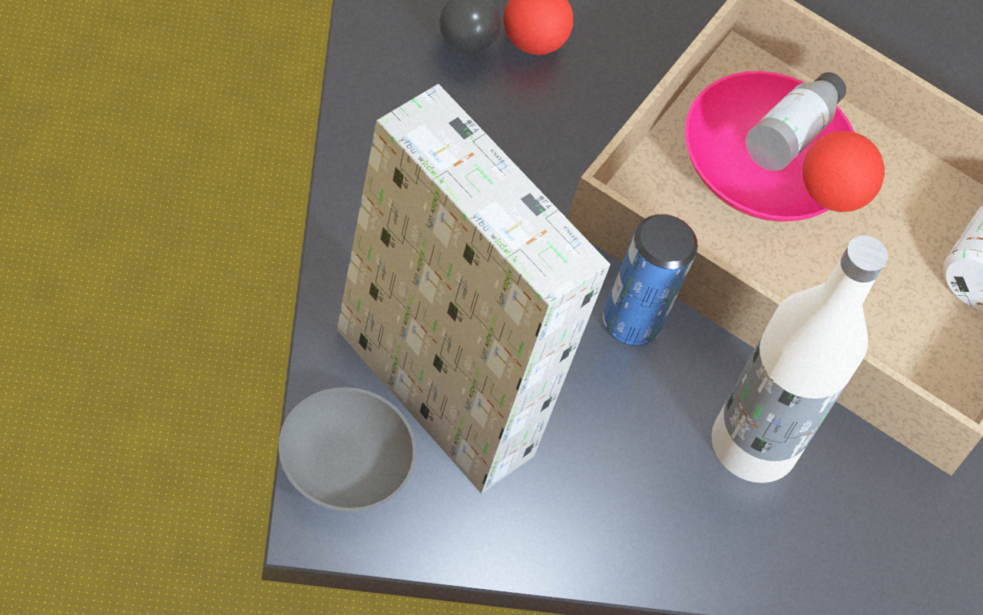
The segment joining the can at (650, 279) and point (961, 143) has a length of 0.40 metres.
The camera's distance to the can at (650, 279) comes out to 1.65 metres.
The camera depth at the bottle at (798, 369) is 1.54 metres.
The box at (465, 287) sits 1.47 metres from the camera.
